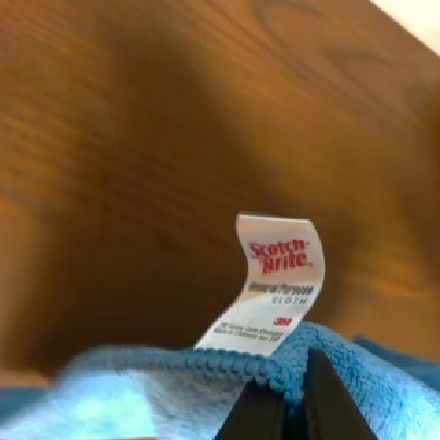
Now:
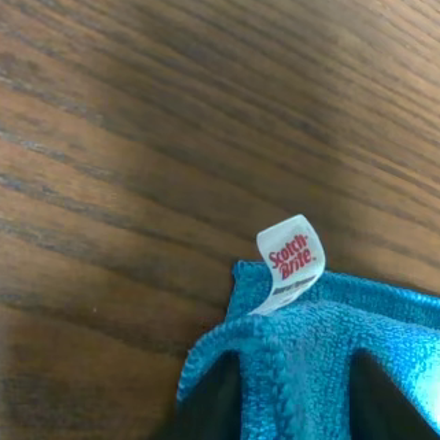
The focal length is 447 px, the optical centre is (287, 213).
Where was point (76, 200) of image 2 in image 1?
[56, 151]
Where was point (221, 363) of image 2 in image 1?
on the gripper
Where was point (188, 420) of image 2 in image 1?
on the gripper
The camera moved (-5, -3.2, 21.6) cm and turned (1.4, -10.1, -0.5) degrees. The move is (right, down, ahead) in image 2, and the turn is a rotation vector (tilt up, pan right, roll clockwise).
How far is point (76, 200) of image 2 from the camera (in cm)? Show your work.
Same point in image 1: (56, 151)
Lens distortion: small
Corrected for the turn = (56, 151) rotated by (-1.4, 10.1, 0.5) degrees = (149, 165)
Disparity in x = 149 − 76 = 73 px
Pixels from centre = 149 − 287 = -138 px
Depth = (focal length × move right − pixels from centre × move ahead) ÷ disparity = (447 × (-5) − (-138) × 21.6) ÷ 73 = (-2235 − (-2980.8)) ÷ 73 = 745.8 ÷ 73 = 10.2 cm
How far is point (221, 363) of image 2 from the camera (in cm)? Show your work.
Same point in image 1: it moves with the camera, so can't triangulate
Depth by eye ≈ 8.8 cm
